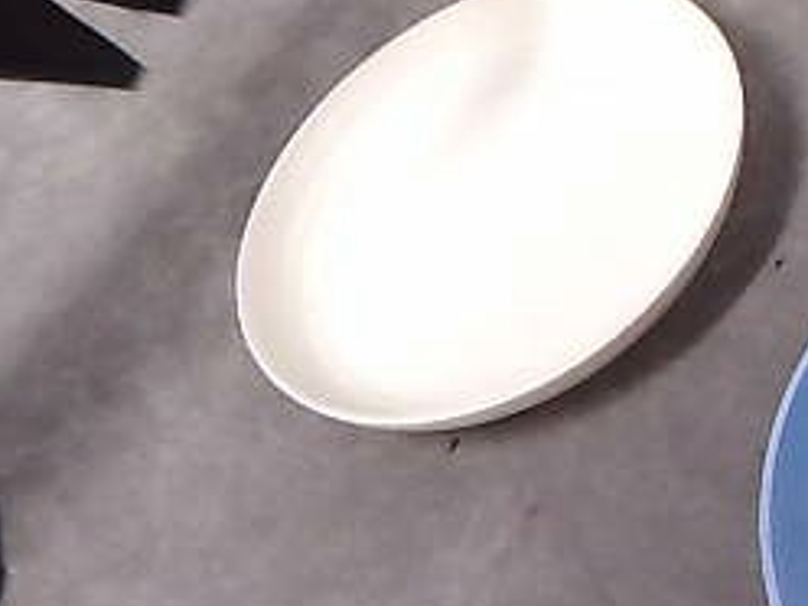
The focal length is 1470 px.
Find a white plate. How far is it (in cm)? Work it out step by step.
Location: (500, 197)
Edges: (267, 374), (718, 36)
Apparent size = sqrt((718 - 267)**2 + (374 - 36)**2) = 564 px
Real size ~ 19.5 cm
Distance from the camera = focal length * real size / apparent size = 1470 * 19.5 / 564 = 50.8 cm
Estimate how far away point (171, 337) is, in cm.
58.0
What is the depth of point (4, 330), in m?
0.63
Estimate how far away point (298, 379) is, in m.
0.50
